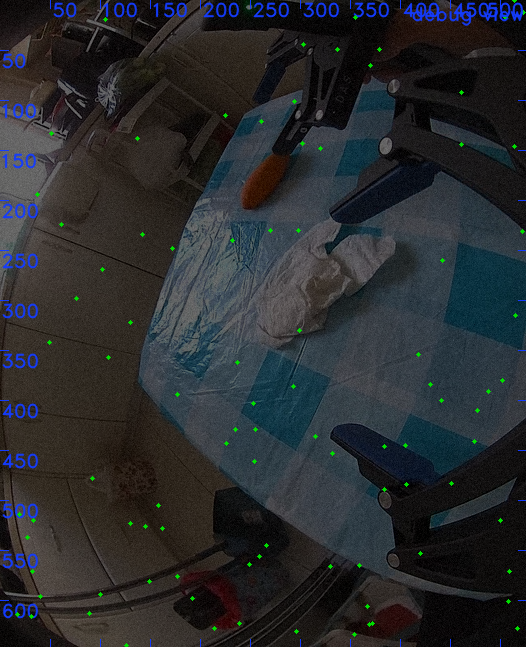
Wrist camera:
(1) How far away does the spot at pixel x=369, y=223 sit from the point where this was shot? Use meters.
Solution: about 0.163 metres
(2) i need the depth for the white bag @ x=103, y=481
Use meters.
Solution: about 0.751 metres
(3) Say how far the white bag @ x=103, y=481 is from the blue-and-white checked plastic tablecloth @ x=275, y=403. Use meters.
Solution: about 1.091 metres
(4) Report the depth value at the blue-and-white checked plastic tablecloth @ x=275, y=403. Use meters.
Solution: about 0.176 metres
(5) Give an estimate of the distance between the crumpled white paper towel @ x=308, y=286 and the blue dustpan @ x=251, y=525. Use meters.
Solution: about 0.762 metres
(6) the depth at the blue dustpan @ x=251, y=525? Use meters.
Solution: about 0.580 metres
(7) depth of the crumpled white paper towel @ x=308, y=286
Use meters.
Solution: about 0.164 metres
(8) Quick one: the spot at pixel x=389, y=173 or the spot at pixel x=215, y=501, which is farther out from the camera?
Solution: the spot at pixel x=215, y=501
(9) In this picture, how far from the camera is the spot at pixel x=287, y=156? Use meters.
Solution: about 0.220 metres
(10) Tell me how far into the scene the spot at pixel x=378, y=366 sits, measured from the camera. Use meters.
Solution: about 0.138 metres
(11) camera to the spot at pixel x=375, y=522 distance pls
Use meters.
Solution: about 0.105 metres
